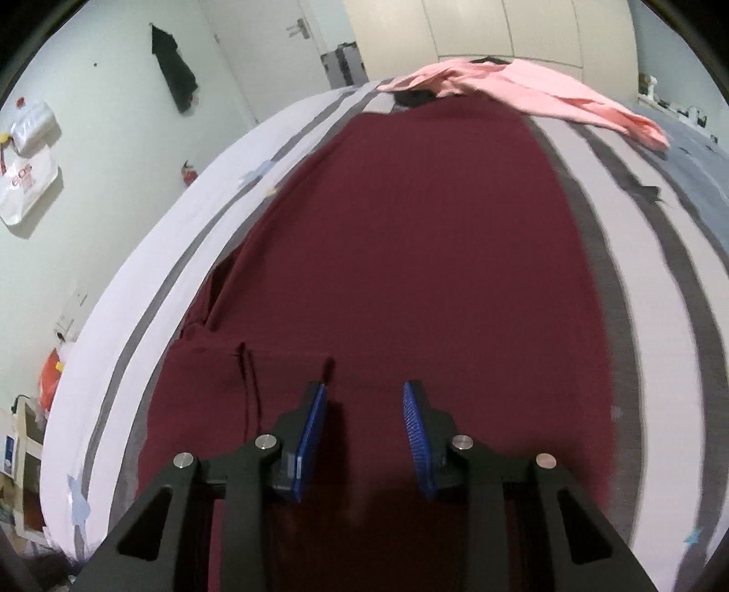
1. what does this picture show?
a gripper with two black fingers is over a maroon piece of fabric spread on a striped bed, with a pink cloth further back.
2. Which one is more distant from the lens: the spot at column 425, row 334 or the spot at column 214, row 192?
spot at column 214, row 192
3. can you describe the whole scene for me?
a two-fingered gripper is reaching over a maroon cloth laid out on a striped sheet, with one part of the cloth folded over. a pink cloth lies at the far end. behind it there's a pale wall with a few things hanging on it, a door and some light-coloured cabinet panels.
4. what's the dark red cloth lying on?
it's lying on a white and grey striped sheet.
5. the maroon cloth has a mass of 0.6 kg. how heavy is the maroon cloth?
the maroon cloth is 0.6 kg.
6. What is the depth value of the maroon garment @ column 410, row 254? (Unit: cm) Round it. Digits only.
17
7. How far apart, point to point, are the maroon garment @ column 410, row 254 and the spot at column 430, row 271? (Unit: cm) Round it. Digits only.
2
